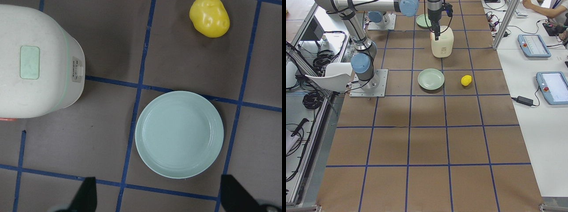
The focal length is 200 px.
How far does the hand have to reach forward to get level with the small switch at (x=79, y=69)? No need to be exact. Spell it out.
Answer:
Nine inches
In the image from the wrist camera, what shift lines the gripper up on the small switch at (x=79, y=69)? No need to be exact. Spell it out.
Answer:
Five inches left, four inches up
